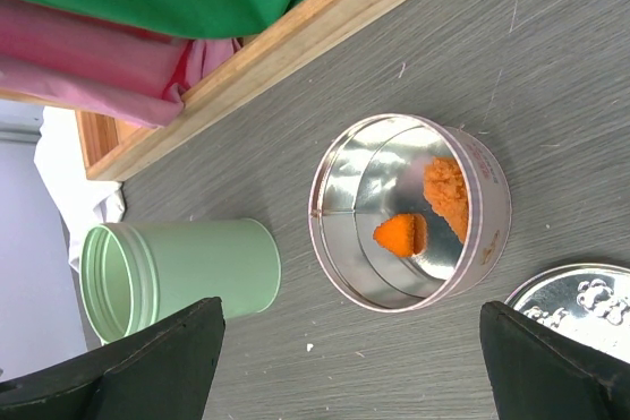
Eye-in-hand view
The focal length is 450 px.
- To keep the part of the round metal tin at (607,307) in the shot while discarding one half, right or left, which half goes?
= left
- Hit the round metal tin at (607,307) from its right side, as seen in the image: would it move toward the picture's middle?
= yes
